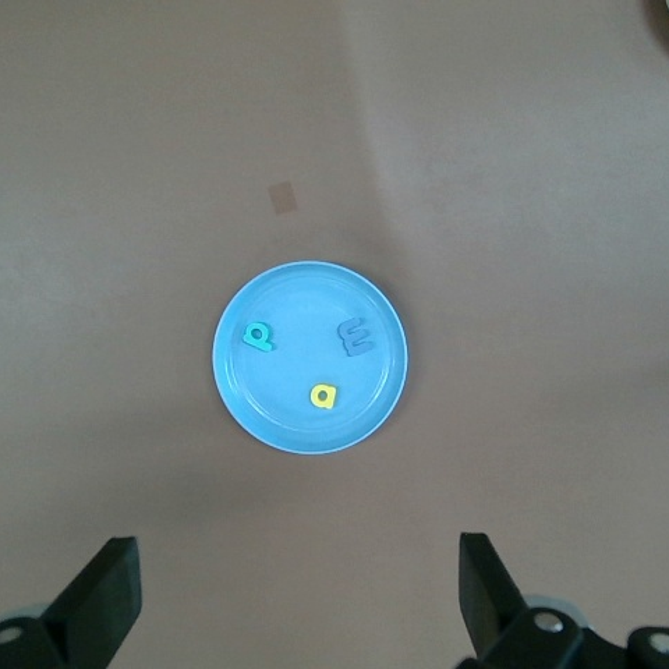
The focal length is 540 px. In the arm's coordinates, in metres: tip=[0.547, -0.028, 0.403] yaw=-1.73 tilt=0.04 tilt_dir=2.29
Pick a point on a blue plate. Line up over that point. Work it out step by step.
Blue plate: pixel (290, 404)
Spot straight below the gripper: (336, 353)
Offset right in the picture ≈ -0.050 m
Offset up in the picture ≈ -0.054 m
Picture right, in the arm's axes = (cos(yaw), sin(yaw)) = (cos(-1.73), sin(-1.73)) = (-0.159, -0.987)
Picture up, in the arm's axes = (-sin(yaw), cos(yaw)) = (0.987, -0.159)
Move = offset right × picture right + offset up × picture up = -0.050 × (-0.159, -0.987) + (-0.054) × (0.987, -0.159) = (-0.045, 0.058) m
New position = tip + move = (0.547, -0.028) + (-0.045, 0.058) = (0.502, 0.030) m
Distance to move = √((-0.045)² + 0.058²) = 0.073 m
Lined up to begin with (within 0.02 m)? 0.073 ≥ 0.02, so no
